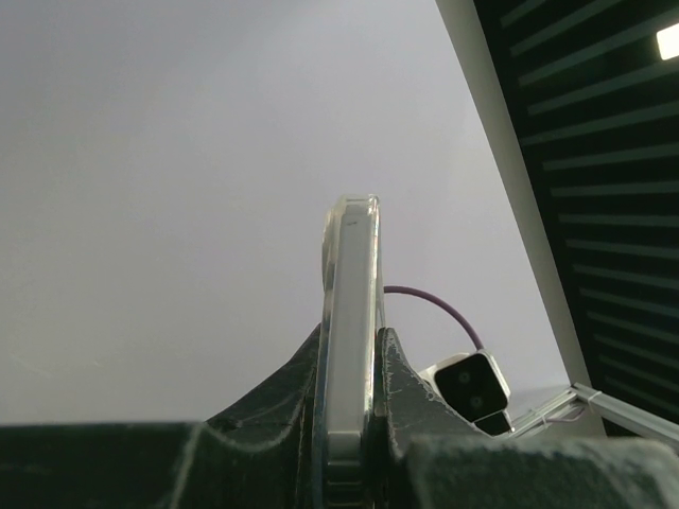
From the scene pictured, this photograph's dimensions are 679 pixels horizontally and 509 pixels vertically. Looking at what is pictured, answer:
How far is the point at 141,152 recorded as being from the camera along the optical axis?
723 millimetres

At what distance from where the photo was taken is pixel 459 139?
83.0cm

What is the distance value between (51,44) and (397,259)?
617mm

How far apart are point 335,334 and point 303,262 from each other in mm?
692

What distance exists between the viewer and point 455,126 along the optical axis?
82.6 centimetres

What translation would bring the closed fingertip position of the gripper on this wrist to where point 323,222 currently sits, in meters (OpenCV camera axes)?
(-0.032, -0.080, 0.637)

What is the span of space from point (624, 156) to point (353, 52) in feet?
6.76

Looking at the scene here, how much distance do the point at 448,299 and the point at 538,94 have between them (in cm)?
231.1

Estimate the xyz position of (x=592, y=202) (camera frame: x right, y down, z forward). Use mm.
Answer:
(1464, -304, 2511)

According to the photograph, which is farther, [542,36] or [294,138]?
[542,36]

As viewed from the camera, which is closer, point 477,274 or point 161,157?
point 161,157

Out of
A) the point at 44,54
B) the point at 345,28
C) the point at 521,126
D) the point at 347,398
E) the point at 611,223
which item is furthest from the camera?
the point at 521,126

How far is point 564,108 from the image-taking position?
8.235 feet

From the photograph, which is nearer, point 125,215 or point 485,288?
point 125,215

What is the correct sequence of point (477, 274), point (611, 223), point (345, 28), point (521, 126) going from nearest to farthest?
point (345, 28), point (477, 274), point (611, 223), point (521, 126)

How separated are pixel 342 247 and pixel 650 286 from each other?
111.36 inches

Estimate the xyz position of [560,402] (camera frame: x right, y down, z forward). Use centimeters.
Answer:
(45.1, 30.2, 88.6)

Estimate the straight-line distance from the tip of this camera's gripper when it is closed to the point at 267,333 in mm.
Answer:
648

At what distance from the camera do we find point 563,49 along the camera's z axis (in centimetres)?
244.6

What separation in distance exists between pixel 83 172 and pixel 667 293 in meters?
2.67

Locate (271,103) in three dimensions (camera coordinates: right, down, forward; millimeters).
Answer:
(-110, -246, 758)

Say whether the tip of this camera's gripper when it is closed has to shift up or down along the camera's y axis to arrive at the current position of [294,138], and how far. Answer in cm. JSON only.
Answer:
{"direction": "up", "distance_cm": 21.8}

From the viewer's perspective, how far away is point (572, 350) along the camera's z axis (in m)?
2.98

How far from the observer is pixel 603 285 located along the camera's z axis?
263.7 cm

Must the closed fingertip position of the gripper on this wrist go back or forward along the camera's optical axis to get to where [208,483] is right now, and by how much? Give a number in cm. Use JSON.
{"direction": "back", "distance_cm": 11.3}

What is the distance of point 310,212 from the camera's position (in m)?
0.78

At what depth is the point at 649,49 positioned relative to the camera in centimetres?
198.1
